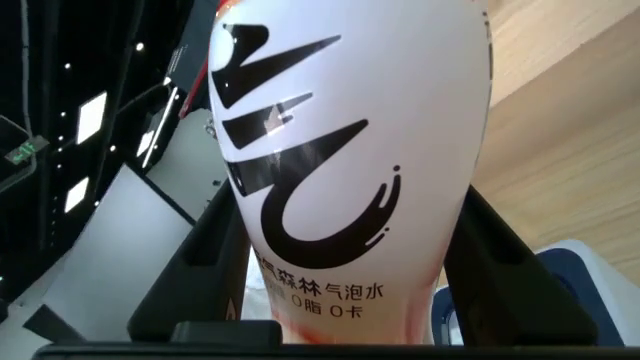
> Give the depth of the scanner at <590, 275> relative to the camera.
About 14.5 centimetres
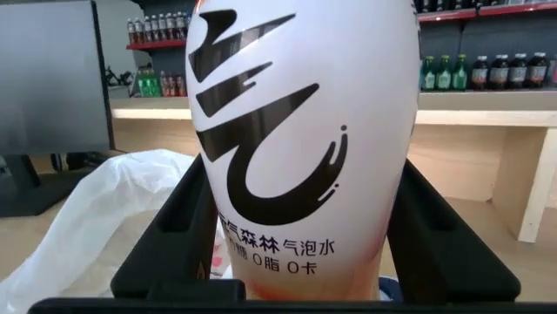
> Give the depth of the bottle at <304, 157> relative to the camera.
About 6.9 centimetres
